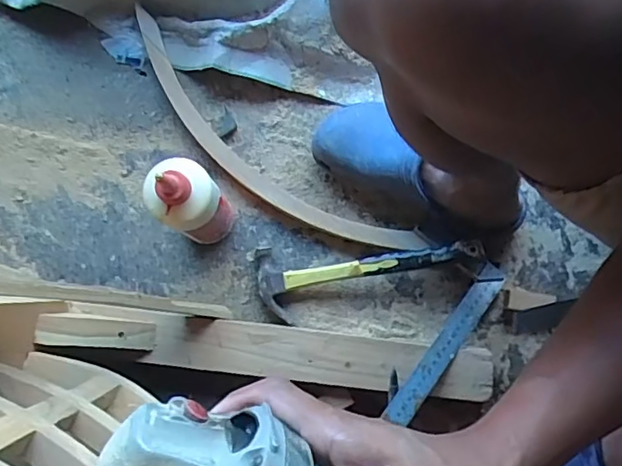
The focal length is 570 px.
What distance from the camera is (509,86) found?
248 millimetres

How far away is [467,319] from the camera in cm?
64.6

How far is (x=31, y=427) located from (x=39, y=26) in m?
0.560

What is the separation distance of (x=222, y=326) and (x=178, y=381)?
80mm

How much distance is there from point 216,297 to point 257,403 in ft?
1.281

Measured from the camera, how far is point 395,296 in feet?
2.250

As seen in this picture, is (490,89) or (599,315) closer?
(490,89)

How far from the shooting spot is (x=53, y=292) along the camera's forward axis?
1.475 feet

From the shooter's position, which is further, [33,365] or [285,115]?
[285,115]

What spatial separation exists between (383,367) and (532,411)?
0.332 meters

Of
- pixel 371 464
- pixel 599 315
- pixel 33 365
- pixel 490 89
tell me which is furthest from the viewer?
pixel 33 365

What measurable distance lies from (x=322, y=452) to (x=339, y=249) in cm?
41.9

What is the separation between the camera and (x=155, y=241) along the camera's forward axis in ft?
2.291

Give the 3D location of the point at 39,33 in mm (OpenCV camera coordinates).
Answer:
(-358, -264, 738)

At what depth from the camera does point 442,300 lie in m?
0.687

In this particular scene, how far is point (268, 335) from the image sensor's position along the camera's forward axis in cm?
64.0

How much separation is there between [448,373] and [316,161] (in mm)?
294

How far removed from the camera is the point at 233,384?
63.3 cm

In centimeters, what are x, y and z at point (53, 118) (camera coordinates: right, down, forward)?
(-33.1, -14.8, 72.0)

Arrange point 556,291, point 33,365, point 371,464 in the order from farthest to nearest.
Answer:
point 556,291, point 33,365, point 371,464

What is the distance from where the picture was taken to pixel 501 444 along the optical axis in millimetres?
306

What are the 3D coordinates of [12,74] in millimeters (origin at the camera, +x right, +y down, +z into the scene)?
(-390, -208, 731)

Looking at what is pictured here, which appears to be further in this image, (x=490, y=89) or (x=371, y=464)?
(x=371, y=464)
